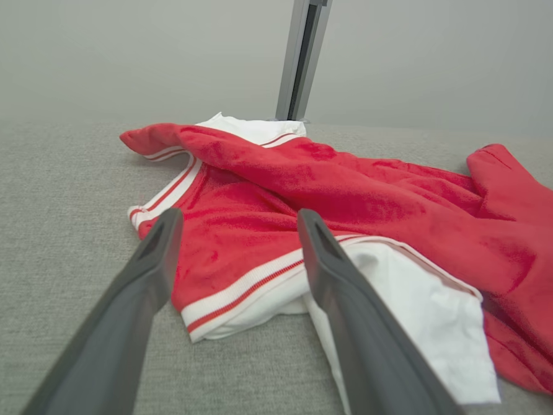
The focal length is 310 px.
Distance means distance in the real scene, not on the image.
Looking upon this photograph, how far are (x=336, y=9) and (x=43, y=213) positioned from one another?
23.77 inches

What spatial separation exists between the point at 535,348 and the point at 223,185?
0.201 m

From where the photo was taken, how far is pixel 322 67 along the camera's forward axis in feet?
2.101

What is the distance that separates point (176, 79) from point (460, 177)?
52.0 cm

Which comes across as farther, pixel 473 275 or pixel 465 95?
pixel 465 95

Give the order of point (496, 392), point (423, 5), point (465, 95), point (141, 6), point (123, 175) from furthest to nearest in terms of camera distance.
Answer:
point (465, 95)
point (423, 5)
point (141, 6)
point (123, 175)
point (496, 392)

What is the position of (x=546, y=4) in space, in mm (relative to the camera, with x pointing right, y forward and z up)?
(567, 634, 425)

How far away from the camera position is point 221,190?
0.219 meters

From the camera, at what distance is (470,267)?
0.171 metres

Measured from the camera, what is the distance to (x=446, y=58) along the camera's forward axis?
0.674 m

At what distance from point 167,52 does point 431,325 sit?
59.8 cm

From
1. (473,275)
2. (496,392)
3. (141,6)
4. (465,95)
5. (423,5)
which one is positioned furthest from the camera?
(465,95)

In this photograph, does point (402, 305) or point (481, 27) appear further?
point (481, 27)

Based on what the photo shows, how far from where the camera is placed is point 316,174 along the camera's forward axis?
0.204 metres

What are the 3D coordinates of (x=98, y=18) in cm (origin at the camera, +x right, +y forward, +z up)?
(-31.0, 48.6, 33.2)

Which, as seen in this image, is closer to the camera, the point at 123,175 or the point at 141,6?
the point at 123,175

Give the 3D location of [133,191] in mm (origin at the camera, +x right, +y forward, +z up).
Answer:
(-111, 227, 12)

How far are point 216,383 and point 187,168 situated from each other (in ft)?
0.515

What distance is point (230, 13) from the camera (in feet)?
1.737

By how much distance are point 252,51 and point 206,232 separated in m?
0.506

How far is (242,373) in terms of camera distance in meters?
0.142

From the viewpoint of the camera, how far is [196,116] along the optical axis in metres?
0.633

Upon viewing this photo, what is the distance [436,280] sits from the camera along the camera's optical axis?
0.519 ft
